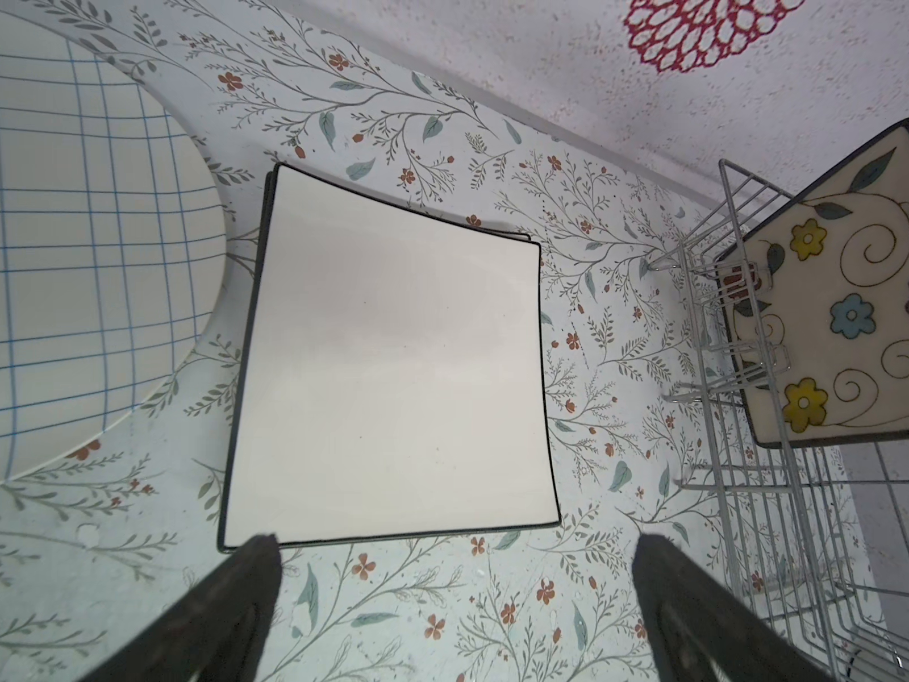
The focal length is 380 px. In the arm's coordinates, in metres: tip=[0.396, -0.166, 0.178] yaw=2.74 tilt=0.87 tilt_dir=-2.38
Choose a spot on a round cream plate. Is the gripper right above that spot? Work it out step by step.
Round cream plate: at (63, 265)
Spot straight below the gripper: (339, 508)
Offset right in the image ~ -0.159 m
Offset up in the image ~ 0.123 m
Image right, in the arm's axes = (cos(yaw), sin(yaw)) = (cos(2.74), sin(2.74)) = (-0.920, 0.391)
Image up, in the arm's axes = (-sin(yaw), cos(yaw)) = (-0.391, -0.920)
Move = offset right * image right + offset up * image up = -0.159 * (-0.920, 0.391) + 0.123 * (-0.391, -0.920) = (0.098, -0.175) m
New position = tip + move = (0.396, -0.166) + (0.098, -0.175) = (0.494, -0.341) m
Length of the move = sqrt(0.098**2 + (-0.175)**2) = 0.201 m
Lined up (within 0.02 m)? 0.201 >= 0.02, so no
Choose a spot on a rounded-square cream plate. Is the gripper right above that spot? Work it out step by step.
Rounded-square cream plate: at (864, 307)
Spot straight below the gripper: (339, 508)
Offset right in the image ~ 0.386 m
Offset up in the image ~ 0.139 m
Image right, in the arm's axes = (cos(yaw), sin(yaw)) = (cos(2.74), sin(2.74)) = (-0.920, 0.391)
Image up, in the arm's axes = (-sin(yaw), cos(yaw)) = (-0.391, -0.920)
Move = offset right * image right + offset up * image up = 0.386 * (-0.920, 0.391) + 0.139 * (-0.391, -0.920) = (-0.409, 0.023) m
New position = tip + move = (0.396, -0.166) + (-0.409, 0.023) = (-0.013, -0.143) m
Length of the move = sqrt((-0.409)**2 + 0.023**2) = 0.410 m
Lined up (within 0.02 m)? 0.410 >= 0.02, so no
